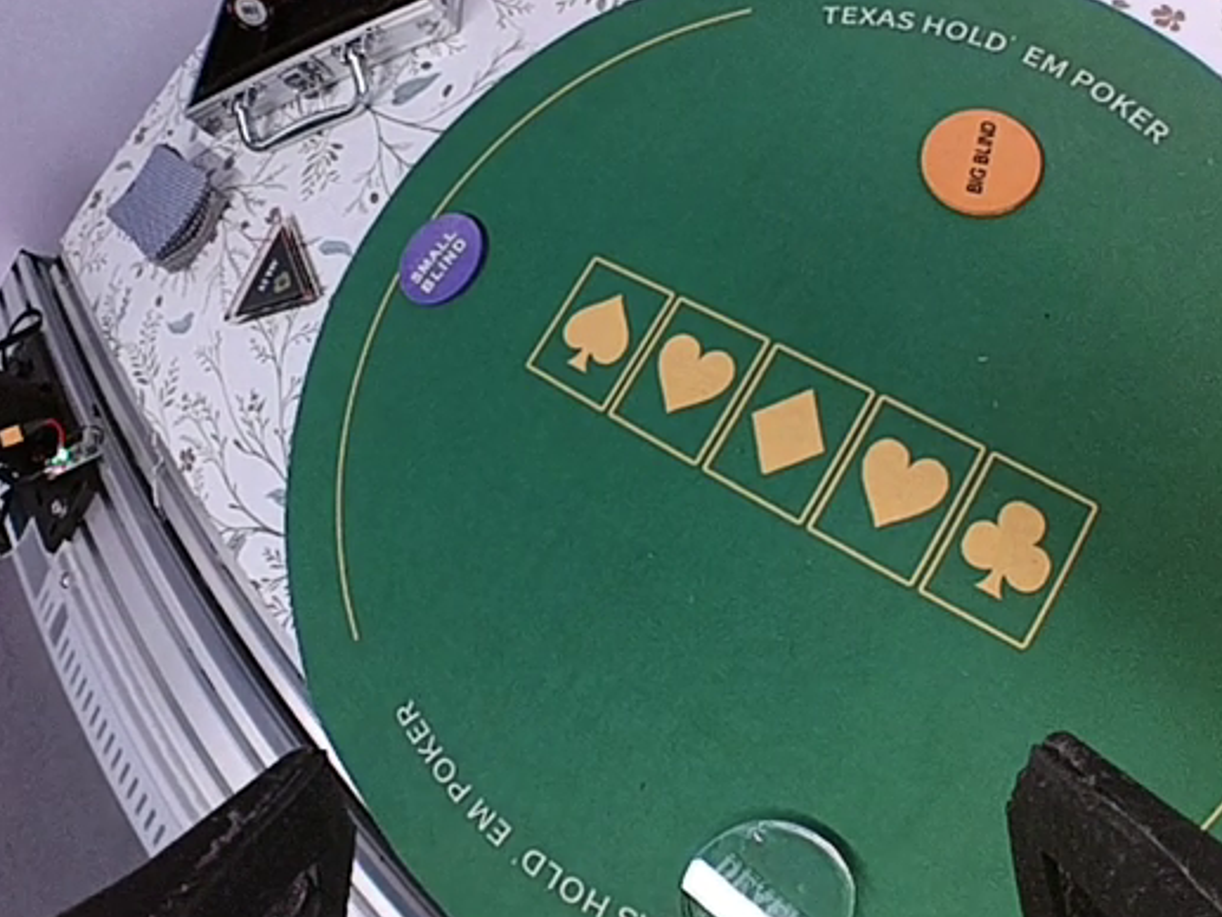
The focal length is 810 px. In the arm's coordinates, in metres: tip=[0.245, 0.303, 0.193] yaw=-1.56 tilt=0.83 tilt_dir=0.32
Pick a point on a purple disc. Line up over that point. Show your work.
Purple disc: at (443, 258)
Where the gripper would land: (847, 707)
Offset right in the image ≈ -0.168 m
Offset up in the image ≈ 0.198 m
Image right, in the arm's axes = (cos(yaw), sin(yaw)) = (cos(-1.56), sin(-1.56)) = (0.011, -1.000)
Image up, in the arm's axes = (-sin(yaw), cos(yaw)) = (1.000, 0.011)
Move = offset right × image right + offset up × image up = -0.168 × (0.011, -1.000) + 0.198 × (1.000, 0.011) = (0.196, 0.170) m
Target = tip + move = (0.245, 0.303) + (0.196, 0.170) = (0.441, 0.473) m
Distance to move = √(0.196² + 0.170²) = 0.259 m
Lined up already (within 0.02 m)? 0.259 ≥ 0.02, so no
